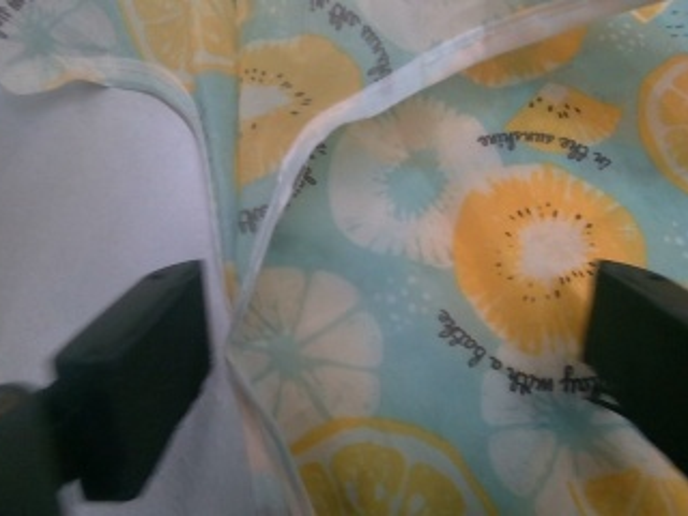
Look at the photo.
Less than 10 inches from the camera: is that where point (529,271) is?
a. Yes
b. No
a
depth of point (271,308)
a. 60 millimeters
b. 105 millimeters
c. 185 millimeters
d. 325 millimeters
b
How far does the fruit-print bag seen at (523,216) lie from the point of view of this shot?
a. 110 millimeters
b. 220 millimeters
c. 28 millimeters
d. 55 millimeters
a
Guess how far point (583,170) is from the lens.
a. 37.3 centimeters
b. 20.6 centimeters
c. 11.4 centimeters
c
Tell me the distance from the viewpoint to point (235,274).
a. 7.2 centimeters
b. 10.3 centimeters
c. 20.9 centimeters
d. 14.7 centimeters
b
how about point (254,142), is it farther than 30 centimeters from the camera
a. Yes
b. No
b
